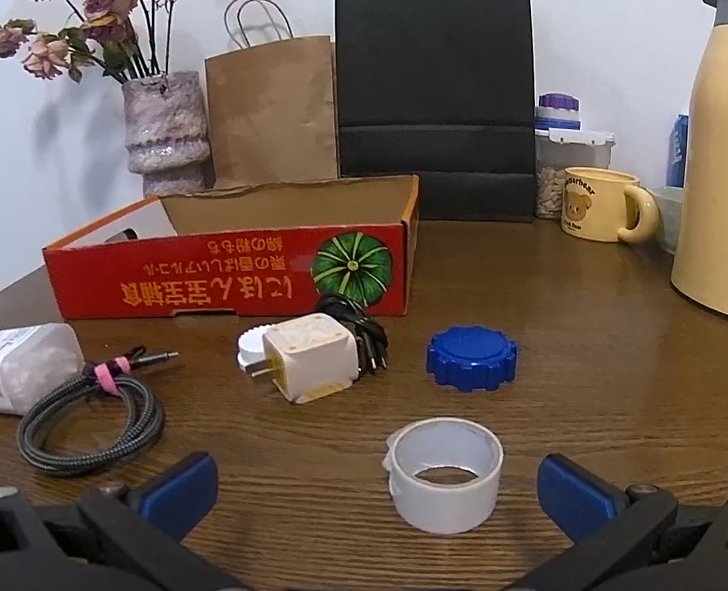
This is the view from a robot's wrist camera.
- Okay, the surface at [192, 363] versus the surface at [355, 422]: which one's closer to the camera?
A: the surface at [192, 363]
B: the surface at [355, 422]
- B
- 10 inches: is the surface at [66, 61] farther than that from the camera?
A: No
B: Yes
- B
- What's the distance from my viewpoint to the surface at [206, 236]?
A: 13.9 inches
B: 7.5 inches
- A
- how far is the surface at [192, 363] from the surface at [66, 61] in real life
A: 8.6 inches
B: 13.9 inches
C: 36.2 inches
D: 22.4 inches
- D
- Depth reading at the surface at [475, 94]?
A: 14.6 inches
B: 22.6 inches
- B
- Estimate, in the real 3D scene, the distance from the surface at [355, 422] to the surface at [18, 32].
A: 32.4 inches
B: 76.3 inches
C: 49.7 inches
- A
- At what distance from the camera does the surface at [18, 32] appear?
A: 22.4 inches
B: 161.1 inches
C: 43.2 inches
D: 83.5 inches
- A
